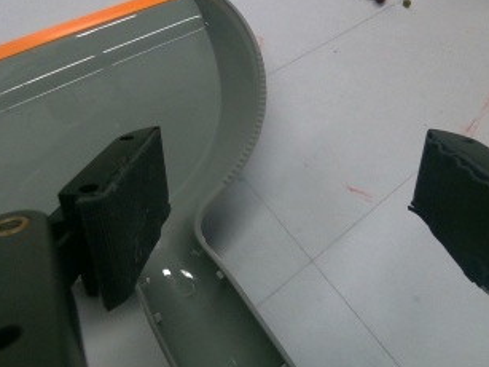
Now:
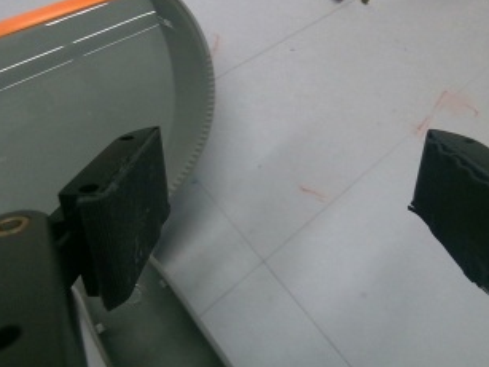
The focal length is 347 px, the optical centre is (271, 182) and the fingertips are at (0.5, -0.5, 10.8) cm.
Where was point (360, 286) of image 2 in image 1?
[410, 288]
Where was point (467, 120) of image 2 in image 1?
out of view
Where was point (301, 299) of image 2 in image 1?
[351, 300]
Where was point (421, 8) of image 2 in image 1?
[464, 11]
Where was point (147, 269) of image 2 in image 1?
[200, 262]
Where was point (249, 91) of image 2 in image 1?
[293, 92]
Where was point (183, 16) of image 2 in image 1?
[231, 17]
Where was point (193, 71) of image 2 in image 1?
[239, 72]
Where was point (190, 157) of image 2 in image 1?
[240, 155]
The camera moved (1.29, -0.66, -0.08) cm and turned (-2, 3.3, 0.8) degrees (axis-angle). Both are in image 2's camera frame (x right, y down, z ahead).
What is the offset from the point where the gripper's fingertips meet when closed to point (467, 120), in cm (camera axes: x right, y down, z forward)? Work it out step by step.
In image 1: out of view, so can't triangulate
Depth by eye: about 20.4 cm
Right of the camera: about 11.7 cm
Down from the camera: about -3.7 cm
Offset = (right, down, depth) - fingertips = (11.7, -3.7, 20.4) - (0.5, -0.5, 10.8) = (11.2, -3.2, 9.6) cm
Between the fingers? no
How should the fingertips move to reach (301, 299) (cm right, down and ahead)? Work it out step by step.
In image 1: (351, 300)
Lens distortion: small
With the camera's turn undone = (351, 300) rotated by (2, -3.3, -0.8) degrees = (331, 284)
Parallax in x = 331 - 301 = 30 px
Pixels from centre = 331 - 271 = 60 px
Depth = (focal length * move right - pixels from centre * move ahead) / parallax = (347 * 1.29 - 60 * (-0.08)) / 30 = (447.63 - (-4.8)) / 30 = 452.43 / 30 = 15.1 cm
Right of the camera = (x - centre x) * depth / focal length = (301 - 271) * 15.1 / 347 = 1.3 cm
Down from the camera = (y - centre y) * depth / focal length = (299 - 182) * 15.1 / 347 = 5.1 cm
Offset = (right, down, depth) - fingertips = (1.3, 5.1, 15.1) - (0.5, -0.5, 10.8) = (0.8, 5.6, 4.3) cm
Between the fingers? no
